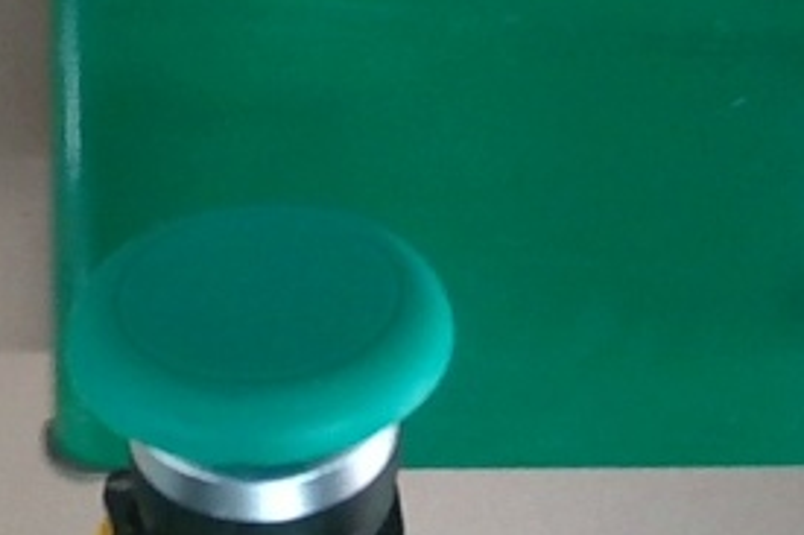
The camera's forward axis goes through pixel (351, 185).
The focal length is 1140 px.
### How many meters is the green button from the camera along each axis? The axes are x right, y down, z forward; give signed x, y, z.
(-0.010, 0.015, 0.111)

